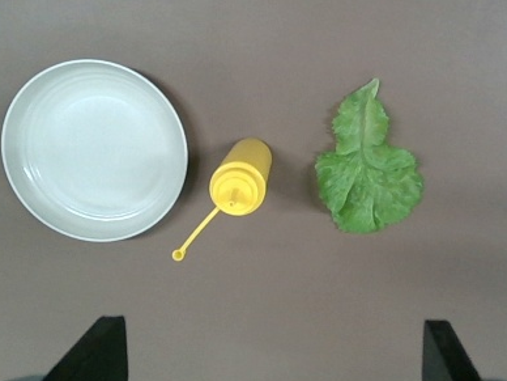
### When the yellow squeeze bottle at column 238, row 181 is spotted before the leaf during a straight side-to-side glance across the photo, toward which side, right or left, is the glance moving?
right

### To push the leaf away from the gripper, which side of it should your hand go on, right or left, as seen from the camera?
left

